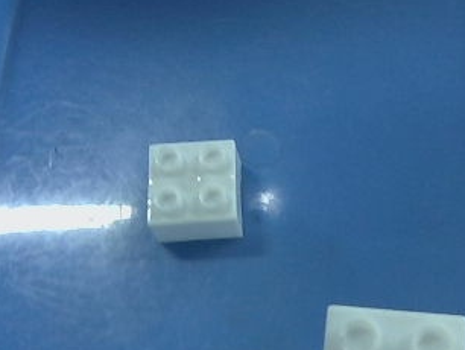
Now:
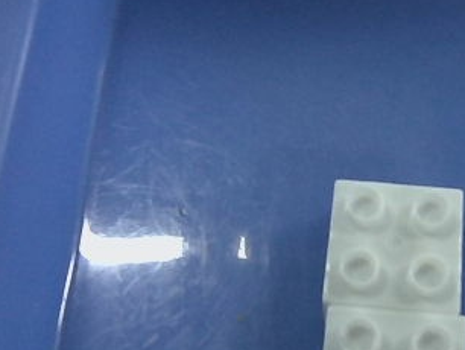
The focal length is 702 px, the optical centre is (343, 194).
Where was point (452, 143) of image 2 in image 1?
[248, 103]
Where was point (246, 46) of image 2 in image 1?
[109, 34]
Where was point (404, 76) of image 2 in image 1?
[220, 56]
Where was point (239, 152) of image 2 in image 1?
[99, 110]
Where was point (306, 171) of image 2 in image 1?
[145, 122]
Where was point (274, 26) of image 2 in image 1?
[130, 19]
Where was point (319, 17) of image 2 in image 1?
[163, 13]
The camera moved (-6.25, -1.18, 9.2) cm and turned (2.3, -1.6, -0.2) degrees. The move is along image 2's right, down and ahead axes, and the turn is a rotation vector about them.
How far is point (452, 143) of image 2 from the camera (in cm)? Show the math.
Match in image 1: (248, 103)
Lens distortion: small
Corrected for the turn = (248, 103) rotated by (-2.3, 1.6, 0.2) degrees = (269, 131)
Disparity in x = 269 - 452 = -183 px
Pixels from centre = 269 - 343 = -74 px
Depth = (focal length × move right - pixels from centre × move ahead) / disparity = (702 × (-6.25) - (-74) × 9.2) / (-183) = (-4387.5 - (-680.8)) / (-183) = -3706.7 / (-183) = 20.3 cm
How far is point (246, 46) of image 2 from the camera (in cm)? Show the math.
Match in image 1: (109, 34)
Lens distortion: small
Corrected for the turn = (109, 34) rotated by (-2.3, 1.6, 0.2) degrees = (133, 64)
Disparity in x = 133 - 246 = -113 px
Pixels from centre = 133 - 343 = -210 px
Depth = (focal length × move right - pixels from centre × move ahead) / disparity = (702 × (-6.25) - (-210) × 9.2) / (-113) = (-4387.5 - (-1932)) / (-113) = -2455.5 / (-113) = 21.7 cm
